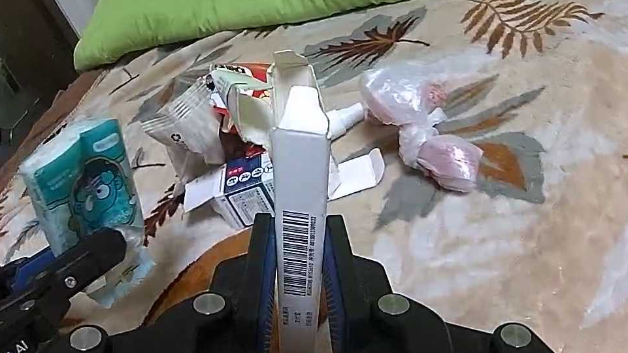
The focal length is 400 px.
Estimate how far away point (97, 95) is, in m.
0.644
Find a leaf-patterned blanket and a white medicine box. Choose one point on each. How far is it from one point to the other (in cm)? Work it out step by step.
Leaf-patterned blanket: pixel (595, 226), depth: about 16.7 cm
White medicine box: pixel (298, 187), depth: about 9.5 cm
Difference in the image plane: about 16.8 cm
Depth difference = 16.7 - 9.5 = 7.2 cm
Total distance = sqrt(difference in the image plane^2 + depth difference^2) = sqrt(16.8^2 + 7.2^2) = 18.3 cm
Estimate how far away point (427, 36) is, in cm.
39.5
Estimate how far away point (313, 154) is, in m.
0.091
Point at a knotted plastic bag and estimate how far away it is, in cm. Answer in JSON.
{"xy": [425, 128], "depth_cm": 25.1}
